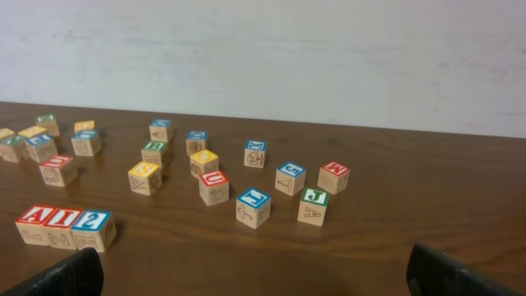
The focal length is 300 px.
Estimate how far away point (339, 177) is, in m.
0.396
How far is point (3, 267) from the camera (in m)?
0.291
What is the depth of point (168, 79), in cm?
59.9
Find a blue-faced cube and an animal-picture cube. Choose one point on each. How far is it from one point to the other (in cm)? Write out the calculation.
Blue-faced cube: at (87, 144), depth ≈ 45.9 cm
Animal-picture cube: at (93, 228), depth ≈ 29.3 cm
Difference in the image plane ≈ 13.4 cm
Depth difference = 45.9 − 29.3 = 16.6 cm
Total distance = √(difference in the image plane² + depth difference²) = √(13.4² + 16.6²) = 21.3 cm
